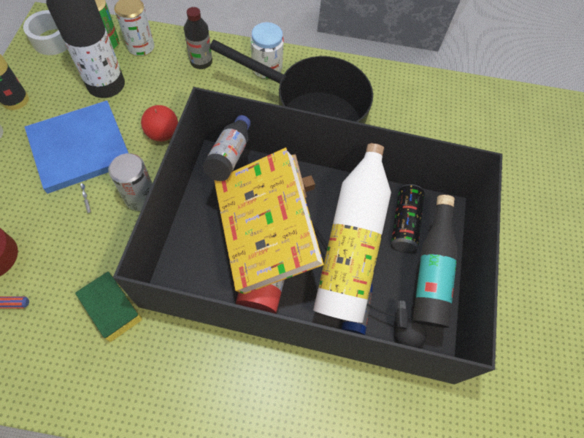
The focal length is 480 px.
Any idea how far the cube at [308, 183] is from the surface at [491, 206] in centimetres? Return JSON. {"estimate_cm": 36.1}
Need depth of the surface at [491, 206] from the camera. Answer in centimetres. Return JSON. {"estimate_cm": 86.9}
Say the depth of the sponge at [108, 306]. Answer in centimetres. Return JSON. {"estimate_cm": 85.5}
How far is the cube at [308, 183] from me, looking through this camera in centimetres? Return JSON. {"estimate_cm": 100.4}
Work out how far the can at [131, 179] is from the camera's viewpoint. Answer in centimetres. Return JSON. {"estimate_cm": 87.8}
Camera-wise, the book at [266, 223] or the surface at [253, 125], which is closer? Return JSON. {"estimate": "book at [266, 223]"}
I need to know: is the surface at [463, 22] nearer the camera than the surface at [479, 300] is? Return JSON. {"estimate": false}
